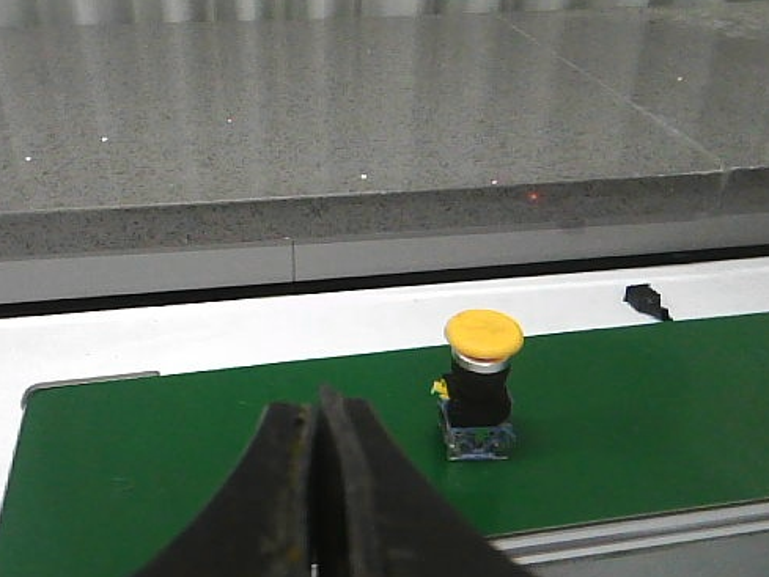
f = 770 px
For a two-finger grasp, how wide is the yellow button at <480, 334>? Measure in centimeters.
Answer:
3.7 cm.
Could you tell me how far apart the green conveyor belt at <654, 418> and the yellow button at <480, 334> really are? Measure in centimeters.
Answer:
13.0 cm.
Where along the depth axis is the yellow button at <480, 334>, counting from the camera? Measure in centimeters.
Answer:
37.6 cm.
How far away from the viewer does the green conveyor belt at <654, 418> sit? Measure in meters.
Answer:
0.430 m.
